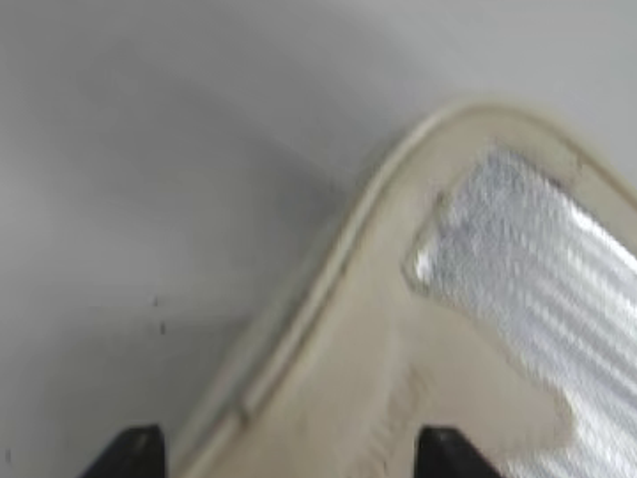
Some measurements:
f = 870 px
Quick one: the point at 76,61 nearer the lens than the point at 122,390? (yes/no)
no
Quick one: the point at 538,289 nearer the lens than the point at 214,300? (yes/no)
yes
Quick one: the point at 62,360 nearer the lens than the point at 374,347? (yes/no)
no
What's the distance from my viewpoint to the point at 588,388? [centimetres] Roughly is fine.
about 21 centimeters
how far is the point at 214,300 from the point at 588,388 in real life
[centimetres] Roughly is fine.
about 17 centimeters
